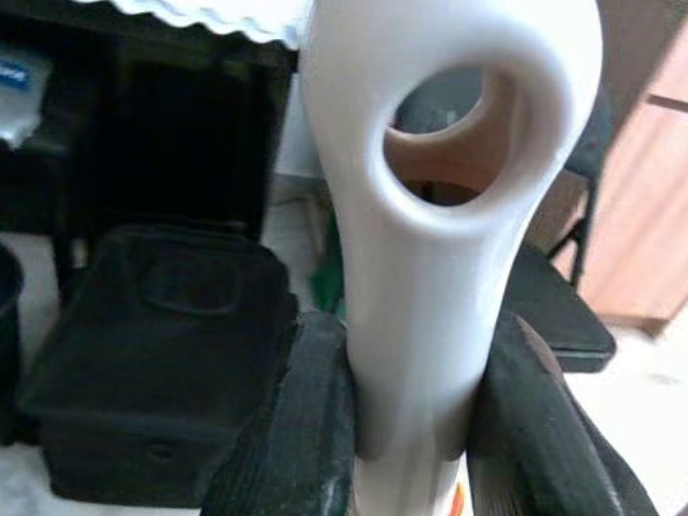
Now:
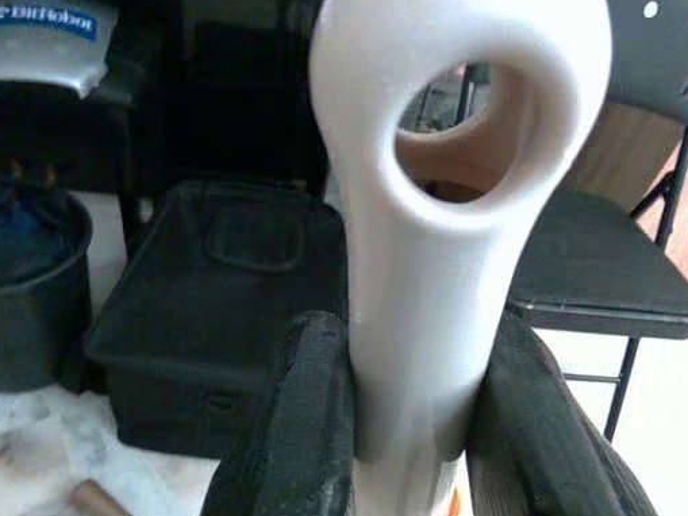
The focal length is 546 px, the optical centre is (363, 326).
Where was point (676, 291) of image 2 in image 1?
[587, 328]
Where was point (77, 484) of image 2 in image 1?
out of view
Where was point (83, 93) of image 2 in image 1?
[15, 144]
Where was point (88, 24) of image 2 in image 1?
[21, 75]
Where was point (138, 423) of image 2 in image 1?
[73, 475]
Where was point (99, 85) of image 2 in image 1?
[32, 136]
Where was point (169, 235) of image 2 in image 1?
[105, 282]
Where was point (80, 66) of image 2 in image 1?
[12, 117]
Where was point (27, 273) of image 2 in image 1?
out of view
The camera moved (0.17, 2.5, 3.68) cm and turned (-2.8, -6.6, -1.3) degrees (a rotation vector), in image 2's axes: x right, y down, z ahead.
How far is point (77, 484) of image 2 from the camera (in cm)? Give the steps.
In image 1: out of view, so can't triangulate
Depth by eye ≈ 83.3 cm
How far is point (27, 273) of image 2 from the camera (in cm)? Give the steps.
In image 1: out of view, so can't triangulate
Depth by eye ≈ 79.9 cm
